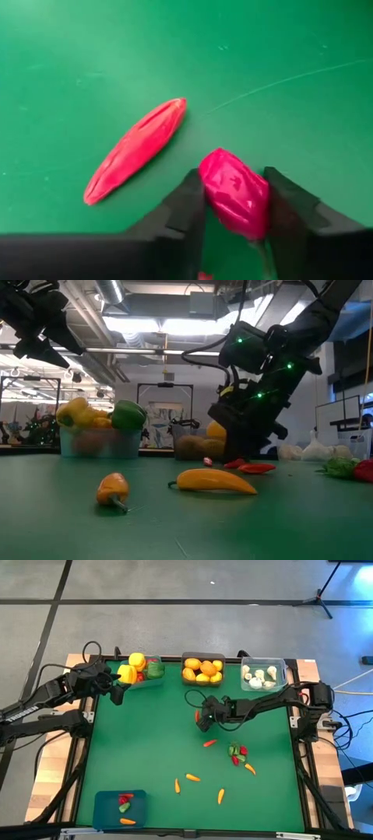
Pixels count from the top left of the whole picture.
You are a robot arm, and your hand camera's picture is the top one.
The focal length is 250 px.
The surface at (193,163) lies at a distance from the surface at (305,63) of about eight centimetres.
The small red chilli near (234,191) lies at a distance from the surface at (96,86) of about nine centimetres.
The surface at (268,220) lies at a distance from the surface at (38,86) of about thirteen centimetres.
The surface at (177,53) lies at a distance from the surface at (57,78) of about seven centimetres.
From the lens, the surface at (268,220) is about nine centimetres away.
Relative to the camera, the small red chilli near (234,191) sits at a depth of nine centimetres.
